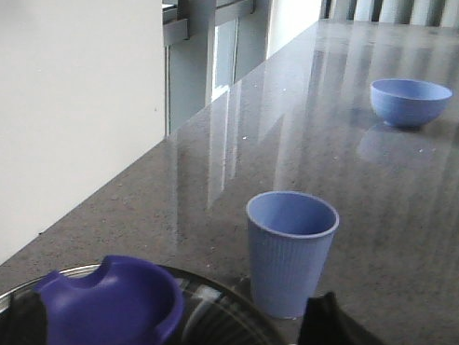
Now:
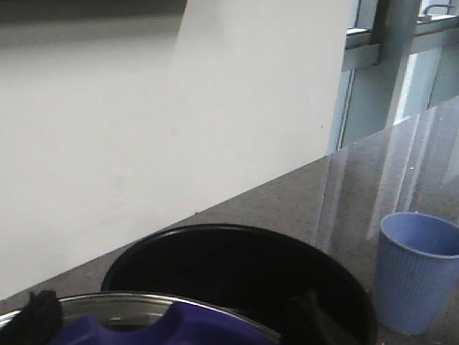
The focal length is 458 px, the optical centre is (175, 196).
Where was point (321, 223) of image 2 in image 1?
[179, 214]
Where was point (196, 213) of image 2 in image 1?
[40, 233]
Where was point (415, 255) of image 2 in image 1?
[290, 239]
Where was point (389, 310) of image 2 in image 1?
[272, 300]
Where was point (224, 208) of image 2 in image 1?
[73, 219]
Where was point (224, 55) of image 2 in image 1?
[35, 41]
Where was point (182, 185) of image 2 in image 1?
[14, 205]
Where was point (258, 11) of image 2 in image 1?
out of view
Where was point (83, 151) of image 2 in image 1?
out of view
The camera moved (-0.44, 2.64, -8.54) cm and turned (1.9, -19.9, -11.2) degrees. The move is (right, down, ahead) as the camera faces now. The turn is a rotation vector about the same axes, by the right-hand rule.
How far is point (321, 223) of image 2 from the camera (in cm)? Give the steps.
In image 1: (179, 214)
Lens distortion: small
Without the rotation = (179, 214) rotated by (-1.9, 19.9, 11.2) degrees = (339, 248)
Parallax in y = 248 - 223 = 25 px
Pixels from centre = 248 - 196 = 52 px
Depth = (focal length · move down - pixels from centre · move ahead) / parallax = (458 · 2.64 - 52 · (-8.54)) / 25 = (1209.12 - (-444.08)) / 25 = 1653.2 / 25 = 66.1 cm
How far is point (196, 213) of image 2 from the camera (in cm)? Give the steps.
In image 1: (40, 233)
Lens distortion: small
Without the rotation = (40, 233) rotated by (-1.9, 19.9, 11.2) degrees = (196, 236)
Parallax in y = 236 - 213 = 23 px
Pixels from centre = 236 - 196 = 40 px
Depth = (focal length · move down - pixels from centre · move ahead) / parallax = (458 · 2.64 - 40 · (-8.54)) / 23 = (1209.12 - (-341.6)) / 23 = 1550.72 / 23 = 67.4 cm
